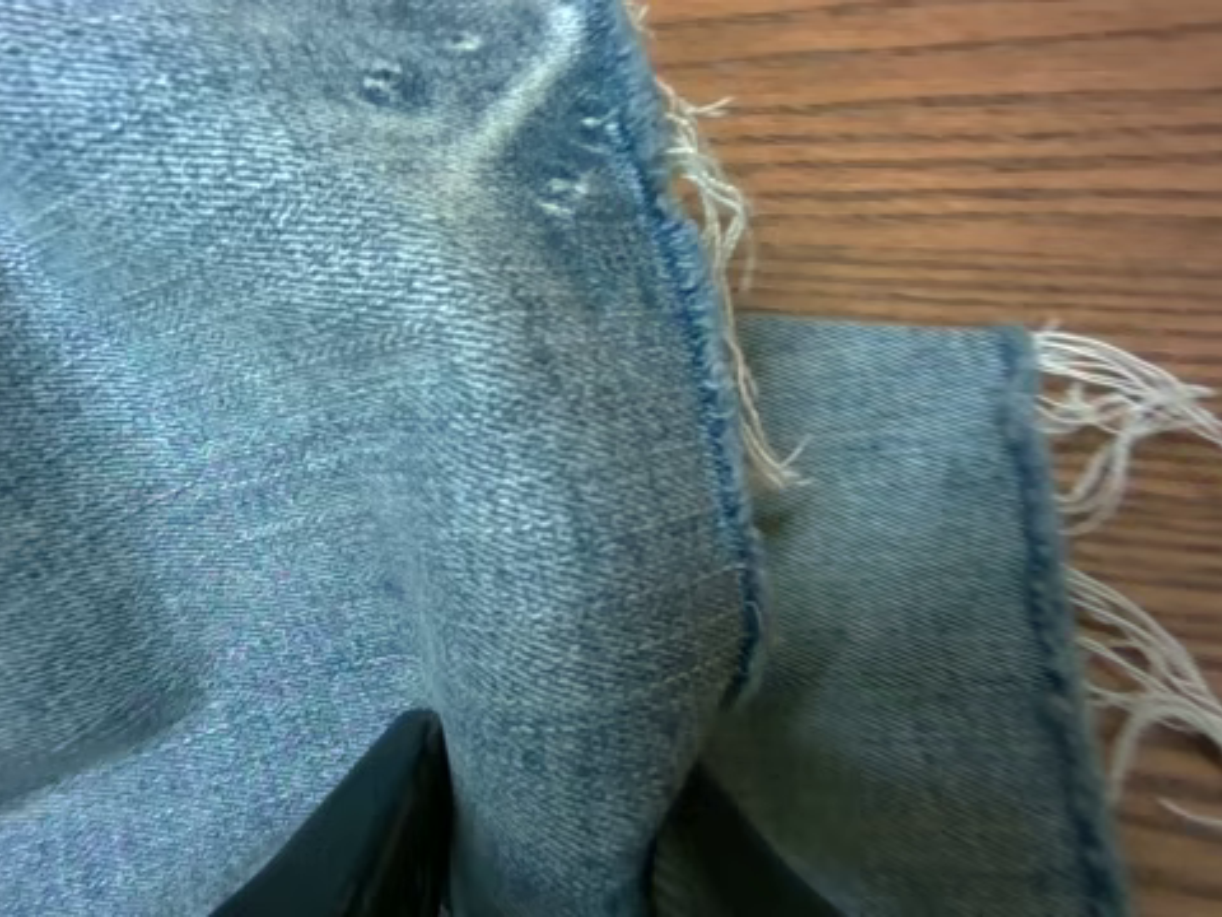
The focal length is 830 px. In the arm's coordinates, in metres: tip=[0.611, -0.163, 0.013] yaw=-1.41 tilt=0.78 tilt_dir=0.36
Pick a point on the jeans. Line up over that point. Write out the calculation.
Jeans: at (230, 436)
Spot straight below the gripper: (525, 758)
Offset right in the image ≈ -0.039 m
Offset up in the image ≈ 0.039 m
Image right, in the arm's axes = (cos(yaw), sin(yaw)) = (cos(-1.41), sin(-1.41)) = (0.160, -0.987)
Image up, in the arm's axes = (-sin(yaw), cos(yaw)) = (0.987, 0.160)
Move = offset right × image right + offset up × image up = -0.039 × (0.160, -0.987) + 0.039 × (0.987, 0.160) = (0.032, 0.045) m
New position = tip + move = (0.611, -0.163) + (0.032, 0.045) = (0.643, -0.118) m
Length of the move = √(0.032² + 0.045²) = 0.055 m
Already lined up (within 0.02 m)? 0.055 ≥ 0.02, so no
